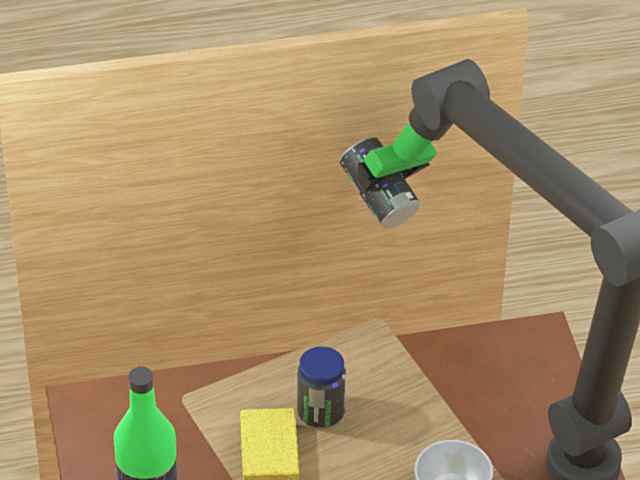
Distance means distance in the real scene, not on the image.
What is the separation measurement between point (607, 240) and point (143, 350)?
3.682 ft

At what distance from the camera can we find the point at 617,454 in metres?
3.261

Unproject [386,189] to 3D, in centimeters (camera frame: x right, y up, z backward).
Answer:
(9.4, 7.1, -349.9)

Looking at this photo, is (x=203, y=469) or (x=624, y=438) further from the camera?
(x=624, y=438)

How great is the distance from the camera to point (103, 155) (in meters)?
3.517

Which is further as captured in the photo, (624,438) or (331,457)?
(624,438)

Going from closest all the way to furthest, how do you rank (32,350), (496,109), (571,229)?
(496,109)
(32,350)
(571,229)

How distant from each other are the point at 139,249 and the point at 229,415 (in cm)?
41.9

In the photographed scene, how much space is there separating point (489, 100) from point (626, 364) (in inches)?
16.75

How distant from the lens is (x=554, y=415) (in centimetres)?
320.9

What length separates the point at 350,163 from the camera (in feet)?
11.565

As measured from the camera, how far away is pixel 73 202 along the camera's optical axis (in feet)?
11.718

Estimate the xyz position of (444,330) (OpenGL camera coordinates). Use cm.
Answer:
(17.4, -12.7, -345.8)

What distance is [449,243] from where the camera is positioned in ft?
12.454

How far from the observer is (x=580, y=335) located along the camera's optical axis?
434.4 cm

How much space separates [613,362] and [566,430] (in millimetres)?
163

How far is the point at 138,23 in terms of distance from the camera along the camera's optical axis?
16.113ft
